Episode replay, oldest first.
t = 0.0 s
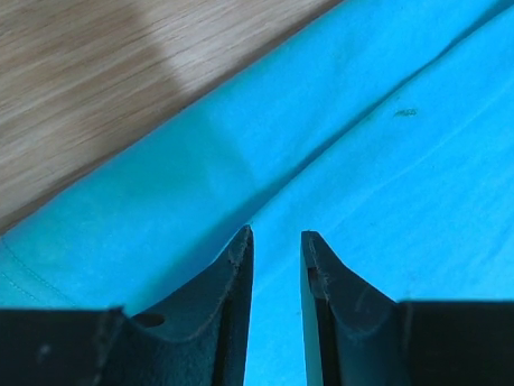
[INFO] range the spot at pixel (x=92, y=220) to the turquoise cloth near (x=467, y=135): 175 mm
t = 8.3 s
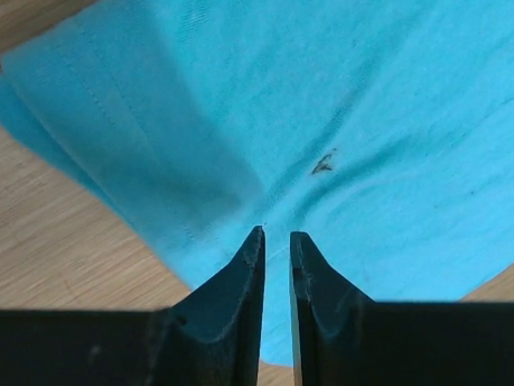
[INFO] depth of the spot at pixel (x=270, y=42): 123 mm
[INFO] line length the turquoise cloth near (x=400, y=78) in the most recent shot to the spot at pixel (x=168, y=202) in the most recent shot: 90 mm
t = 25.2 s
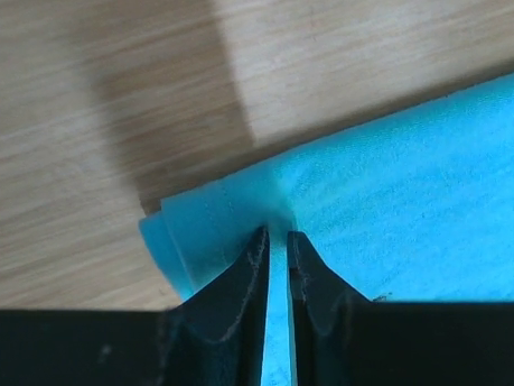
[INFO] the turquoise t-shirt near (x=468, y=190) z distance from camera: 154 mm
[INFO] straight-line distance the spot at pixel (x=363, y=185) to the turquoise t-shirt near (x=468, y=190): 42 mm
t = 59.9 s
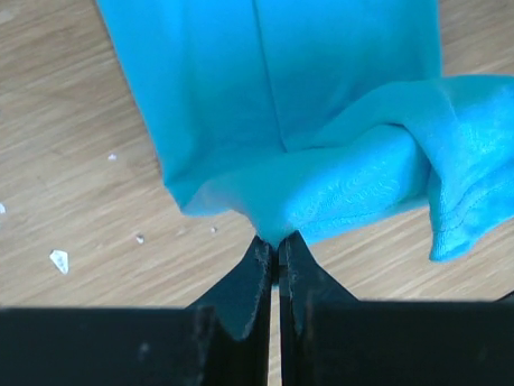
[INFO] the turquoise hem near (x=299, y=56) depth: 254 mm
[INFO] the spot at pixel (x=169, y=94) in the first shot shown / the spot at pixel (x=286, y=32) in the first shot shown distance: 49 mm
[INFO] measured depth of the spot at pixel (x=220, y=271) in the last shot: 299 mm
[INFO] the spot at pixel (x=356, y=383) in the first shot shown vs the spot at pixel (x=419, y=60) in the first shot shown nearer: the spot at pixel (x=356, y=383) in the first shot shown
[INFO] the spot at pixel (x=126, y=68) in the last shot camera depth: 234 mm
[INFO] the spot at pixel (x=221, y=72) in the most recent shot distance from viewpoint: 246 mm
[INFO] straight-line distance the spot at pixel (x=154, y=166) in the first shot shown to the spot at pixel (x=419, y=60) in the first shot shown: 116 mm
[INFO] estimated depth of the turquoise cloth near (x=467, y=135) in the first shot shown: 211 mm
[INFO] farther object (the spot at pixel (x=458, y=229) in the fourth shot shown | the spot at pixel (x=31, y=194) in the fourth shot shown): the spot at pixel (x=31, y=194) in the fourth shot shown
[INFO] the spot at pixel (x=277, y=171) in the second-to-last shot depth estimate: 134 mm
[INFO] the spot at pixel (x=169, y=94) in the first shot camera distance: 160 mm
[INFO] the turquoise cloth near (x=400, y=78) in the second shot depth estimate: 150 mm
